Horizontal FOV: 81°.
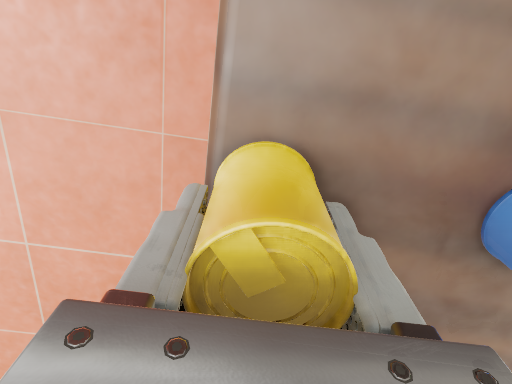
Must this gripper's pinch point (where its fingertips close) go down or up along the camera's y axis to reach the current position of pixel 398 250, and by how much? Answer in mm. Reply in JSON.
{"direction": "down", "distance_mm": 23}

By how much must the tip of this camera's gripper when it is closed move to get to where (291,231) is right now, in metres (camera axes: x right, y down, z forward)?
(0.007, -0.001, -0.064)

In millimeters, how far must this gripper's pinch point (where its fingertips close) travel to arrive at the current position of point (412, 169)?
84

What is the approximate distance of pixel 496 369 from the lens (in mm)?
62

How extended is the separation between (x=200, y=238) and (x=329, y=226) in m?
0.042

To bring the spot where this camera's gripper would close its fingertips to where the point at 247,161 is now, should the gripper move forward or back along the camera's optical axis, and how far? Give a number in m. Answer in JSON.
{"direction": "back", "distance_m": 0.020}

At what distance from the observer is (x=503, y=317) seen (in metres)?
0.207

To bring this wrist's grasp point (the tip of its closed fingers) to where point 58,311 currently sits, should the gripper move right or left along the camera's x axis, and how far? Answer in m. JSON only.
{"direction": "left", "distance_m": 0.042}

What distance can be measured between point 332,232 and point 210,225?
0.039 m

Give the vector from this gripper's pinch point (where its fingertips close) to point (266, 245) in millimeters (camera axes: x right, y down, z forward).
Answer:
(0, 3, -62)

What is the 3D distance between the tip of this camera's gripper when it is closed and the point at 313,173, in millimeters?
37

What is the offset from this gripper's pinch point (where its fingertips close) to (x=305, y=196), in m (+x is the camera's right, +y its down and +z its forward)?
(0.014, -0.011, -0.046)

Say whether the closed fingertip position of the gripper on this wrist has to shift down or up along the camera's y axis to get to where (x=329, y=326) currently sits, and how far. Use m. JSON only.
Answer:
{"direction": "down", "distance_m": 0.033}

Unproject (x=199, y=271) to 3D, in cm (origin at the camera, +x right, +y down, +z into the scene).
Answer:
(-1.8, 2.5, 9.5)

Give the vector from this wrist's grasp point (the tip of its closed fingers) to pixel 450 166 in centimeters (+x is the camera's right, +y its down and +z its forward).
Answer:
(10.0, -2.6, 0.7)

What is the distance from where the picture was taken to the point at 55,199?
3.448ft

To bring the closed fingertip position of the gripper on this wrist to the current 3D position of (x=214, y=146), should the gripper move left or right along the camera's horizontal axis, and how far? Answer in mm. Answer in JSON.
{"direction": "left", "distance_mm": 25}

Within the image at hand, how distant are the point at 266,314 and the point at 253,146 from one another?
0.081 m

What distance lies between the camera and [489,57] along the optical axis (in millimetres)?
137

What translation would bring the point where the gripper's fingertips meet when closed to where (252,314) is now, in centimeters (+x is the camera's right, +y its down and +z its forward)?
(-0.5, 2.9, -5.0)
